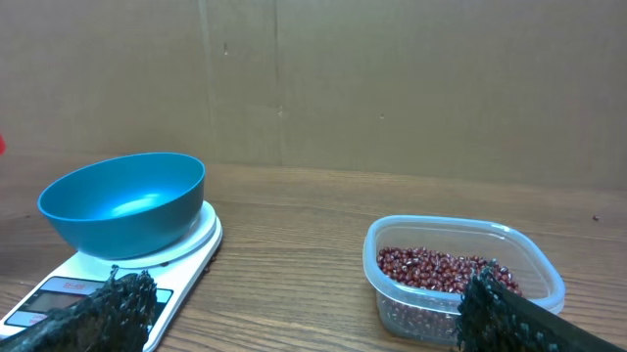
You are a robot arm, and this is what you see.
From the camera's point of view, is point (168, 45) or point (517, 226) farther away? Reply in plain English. Looks like point (168, 45).
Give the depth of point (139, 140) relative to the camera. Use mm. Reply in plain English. Around 697 mm.
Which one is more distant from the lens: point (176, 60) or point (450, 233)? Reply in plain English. Point (176, 60), by depth.
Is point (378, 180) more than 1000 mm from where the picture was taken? no
